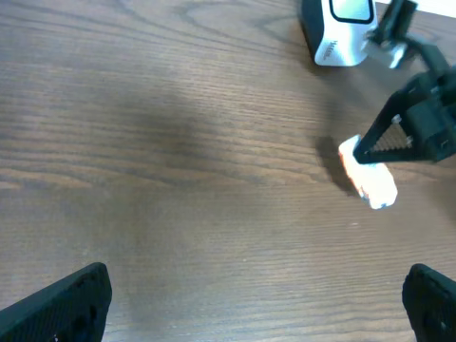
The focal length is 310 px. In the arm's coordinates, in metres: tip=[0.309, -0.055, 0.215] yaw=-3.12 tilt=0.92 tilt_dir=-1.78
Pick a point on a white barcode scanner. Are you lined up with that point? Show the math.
White barcode scanner: at (337, 20)
Spot straight below the gripper: (185, 301)
Offset right in the image ≈ 0.153 m
Offset up in the image ≈ 0.341 m
Image right, in the arm's axes = (cos(yaw), sin(yaw)) = (cos(-3.12), sin(-3.12)) = (-1.000, -0.022)
Image up, in the arm's axes = (-sin(yaw), cos(yaw)) = (0.022, -1.000)
Move = offset right × image right + offset up × image up = 0.153 × (-1.000, -0.022) + 0.341 × (0.022, -1.000) = (-0.145, -0.344) m
Goal = tip + move = (0.309, -0.055) + (-0.145, -0.344) = (0.164, -0.399) m
Length of the move = √((-0.145)² + (-0.344)²) = 0.373 m
Lined up (within 0.02 m)? 0.373 ≥ 0.02, so no
